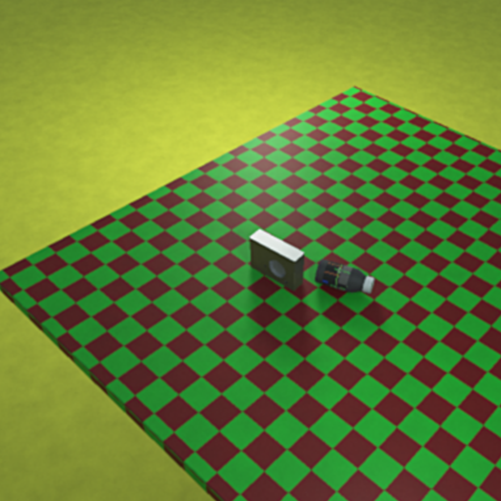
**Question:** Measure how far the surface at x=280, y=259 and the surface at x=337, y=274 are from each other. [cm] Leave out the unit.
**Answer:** 11.0

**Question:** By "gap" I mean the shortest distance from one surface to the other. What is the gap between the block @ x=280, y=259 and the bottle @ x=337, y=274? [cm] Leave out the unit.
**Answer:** 2.4

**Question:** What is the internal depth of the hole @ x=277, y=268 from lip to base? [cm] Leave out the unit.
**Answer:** 0.8

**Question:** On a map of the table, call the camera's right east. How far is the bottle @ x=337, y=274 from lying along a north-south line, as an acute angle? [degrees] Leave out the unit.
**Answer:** 64

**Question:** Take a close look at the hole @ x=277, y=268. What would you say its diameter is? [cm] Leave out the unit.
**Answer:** 3.8

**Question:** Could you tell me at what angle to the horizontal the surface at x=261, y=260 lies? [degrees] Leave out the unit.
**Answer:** 90

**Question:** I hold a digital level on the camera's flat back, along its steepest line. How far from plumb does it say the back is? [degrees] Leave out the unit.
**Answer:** 42

